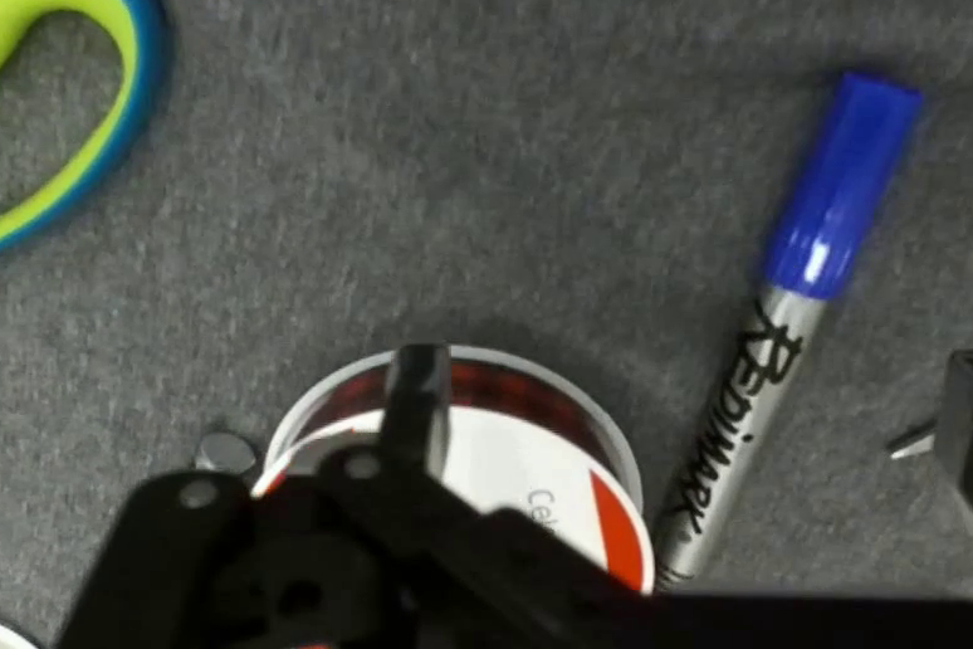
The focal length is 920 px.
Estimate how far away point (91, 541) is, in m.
0.254
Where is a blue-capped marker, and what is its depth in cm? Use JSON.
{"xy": [847, 172], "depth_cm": 18.3}
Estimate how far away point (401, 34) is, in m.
0.185
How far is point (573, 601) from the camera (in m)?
0.085
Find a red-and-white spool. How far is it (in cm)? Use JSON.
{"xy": [539, 458], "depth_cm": 20.4}
